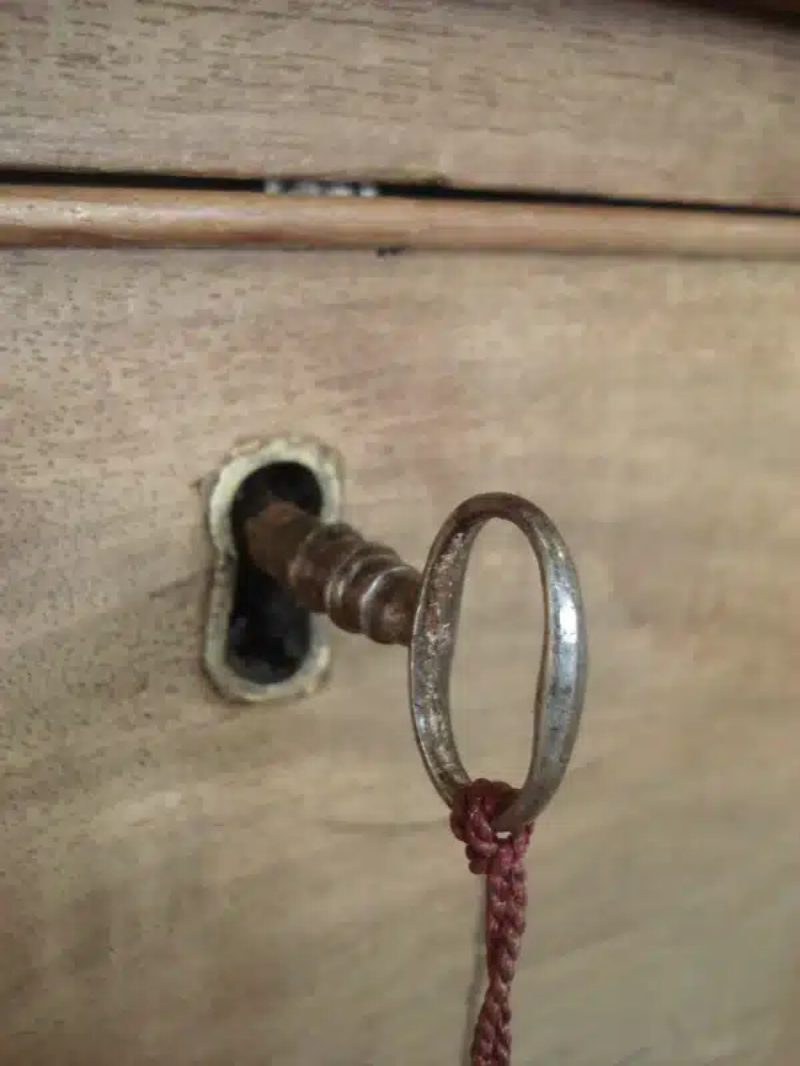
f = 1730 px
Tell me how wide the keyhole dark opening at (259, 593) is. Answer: 0.008 m.
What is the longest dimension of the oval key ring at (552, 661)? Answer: 0.027 m.
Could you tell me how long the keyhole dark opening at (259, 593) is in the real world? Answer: 0.021 m.
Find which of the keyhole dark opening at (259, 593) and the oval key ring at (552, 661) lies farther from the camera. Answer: The keyhole dark opening.
